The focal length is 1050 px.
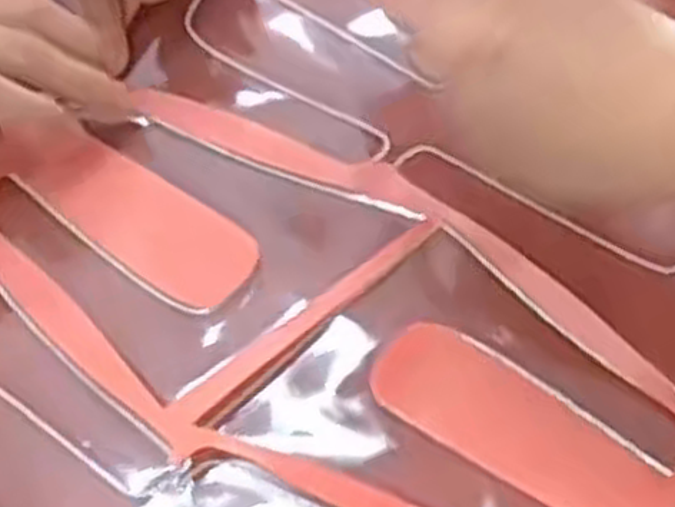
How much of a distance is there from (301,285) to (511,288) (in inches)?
3.19

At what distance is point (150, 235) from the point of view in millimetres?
427

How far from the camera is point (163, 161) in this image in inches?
17.13

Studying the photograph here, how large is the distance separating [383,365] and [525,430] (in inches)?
2.24

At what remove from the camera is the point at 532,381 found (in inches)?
15.29

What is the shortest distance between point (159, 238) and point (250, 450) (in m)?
0.10

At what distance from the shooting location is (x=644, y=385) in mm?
379

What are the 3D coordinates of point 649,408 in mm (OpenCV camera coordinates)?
(113, 56, 376)

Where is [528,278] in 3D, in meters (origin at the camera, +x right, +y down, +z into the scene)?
(0.073, 0.010, 0.400)

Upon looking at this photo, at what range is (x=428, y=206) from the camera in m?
0.41

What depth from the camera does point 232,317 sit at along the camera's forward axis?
40.9 cm

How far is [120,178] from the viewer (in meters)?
0.44

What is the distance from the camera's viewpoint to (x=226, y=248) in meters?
0.42

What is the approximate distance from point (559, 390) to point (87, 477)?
0.566 feet

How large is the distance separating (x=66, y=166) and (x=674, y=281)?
250mm

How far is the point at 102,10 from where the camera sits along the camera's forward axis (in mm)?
445

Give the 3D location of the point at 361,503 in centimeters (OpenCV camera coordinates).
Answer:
(0.9, 8.7, 37.5)

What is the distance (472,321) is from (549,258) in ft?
0.15
